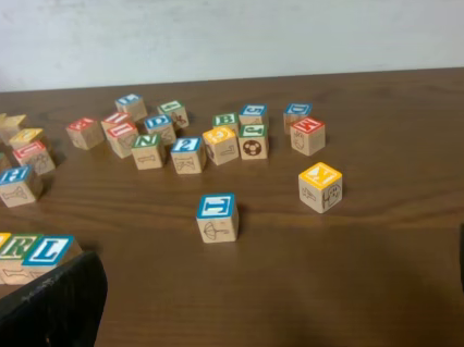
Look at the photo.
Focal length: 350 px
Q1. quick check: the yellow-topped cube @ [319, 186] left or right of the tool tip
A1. Pretty sure it's right.

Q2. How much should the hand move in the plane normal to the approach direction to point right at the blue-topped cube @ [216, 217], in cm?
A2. You'd move 5.0 centimetres left and 10.4 centimetres down.

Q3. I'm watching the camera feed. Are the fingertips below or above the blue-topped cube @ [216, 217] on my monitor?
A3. In the image, the fingertips are below the blue-topped cube @ [216, 217].

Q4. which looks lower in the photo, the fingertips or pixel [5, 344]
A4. Pixel [5, 344] is lower in the photo.

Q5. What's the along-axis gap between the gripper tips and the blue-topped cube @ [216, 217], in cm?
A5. 17.4 centimetres forward.

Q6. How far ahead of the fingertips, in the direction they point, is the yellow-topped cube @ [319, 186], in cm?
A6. About 20.3 centimetres, forward only.

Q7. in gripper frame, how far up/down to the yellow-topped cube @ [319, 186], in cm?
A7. Go 9.1 centimetres down.

